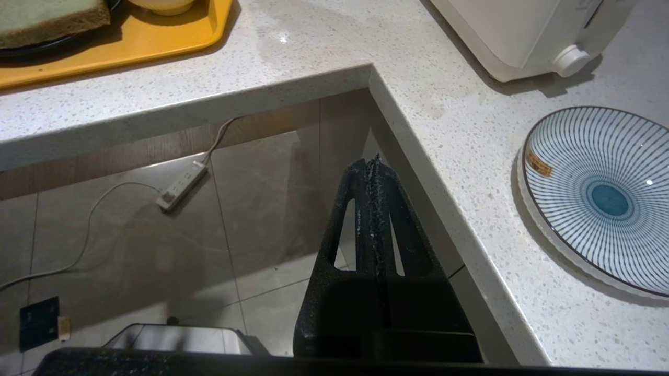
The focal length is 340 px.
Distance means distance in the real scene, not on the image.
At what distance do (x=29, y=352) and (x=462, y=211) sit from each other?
1.258m

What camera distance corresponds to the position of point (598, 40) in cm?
33.5

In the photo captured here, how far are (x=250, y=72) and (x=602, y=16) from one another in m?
0.344

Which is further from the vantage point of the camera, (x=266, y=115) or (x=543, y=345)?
(x=266, y=115)

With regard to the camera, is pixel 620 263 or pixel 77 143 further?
pixel 77 143

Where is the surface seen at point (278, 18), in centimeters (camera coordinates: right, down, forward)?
(-7.2, -21.1, 41.8)

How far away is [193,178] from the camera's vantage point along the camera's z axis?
48.49 inches

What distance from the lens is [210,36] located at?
391 millimetres

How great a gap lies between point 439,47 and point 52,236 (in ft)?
4.381

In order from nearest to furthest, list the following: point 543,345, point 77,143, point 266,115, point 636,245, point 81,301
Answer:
point 543,345 → point 636,245 → point 77,143 → point 81,301 → point 266,115

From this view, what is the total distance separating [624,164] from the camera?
318mm

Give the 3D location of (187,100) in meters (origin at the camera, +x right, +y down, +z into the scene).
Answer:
(-0.153, -0.090, 0.346)

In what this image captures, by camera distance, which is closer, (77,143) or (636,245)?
(636,245)

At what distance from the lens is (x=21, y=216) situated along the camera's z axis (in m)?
1.153

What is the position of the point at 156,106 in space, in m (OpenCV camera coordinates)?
(-0.182, -0.082, 0.339)

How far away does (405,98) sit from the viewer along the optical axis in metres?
0.362

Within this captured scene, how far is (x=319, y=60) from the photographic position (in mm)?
384

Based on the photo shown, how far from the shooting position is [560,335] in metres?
0.251

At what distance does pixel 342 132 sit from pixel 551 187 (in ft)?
1.413

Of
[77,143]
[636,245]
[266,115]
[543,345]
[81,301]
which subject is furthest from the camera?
[266,115]

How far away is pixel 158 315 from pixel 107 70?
2.916 ft

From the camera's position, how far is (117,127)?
1.111 feet

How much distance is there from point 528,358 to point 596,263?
9.3 cm
